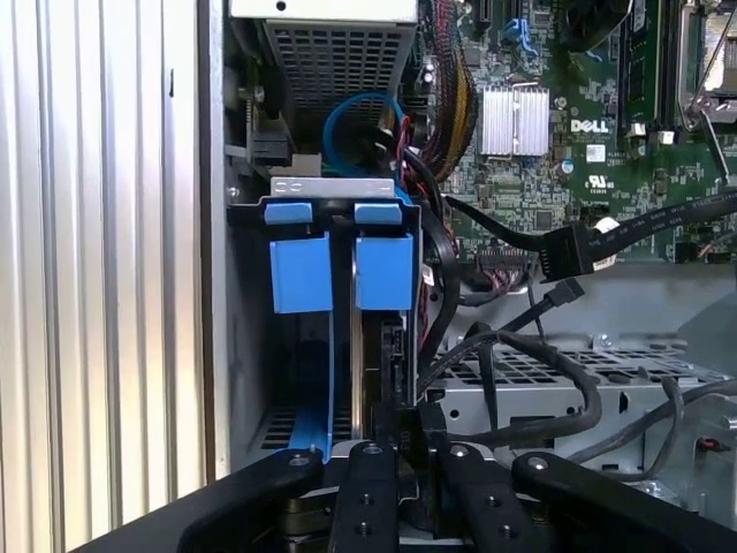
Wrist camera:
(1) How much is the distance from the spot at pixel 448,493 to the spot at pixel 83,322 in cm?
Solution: about 29.6 centimeters
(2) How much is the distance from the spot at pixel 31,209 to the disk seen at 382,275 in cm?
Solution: about 27.2 centimeters
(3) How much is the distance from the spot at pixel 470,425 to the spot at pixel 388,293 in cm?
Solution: about 10.3 centimeters
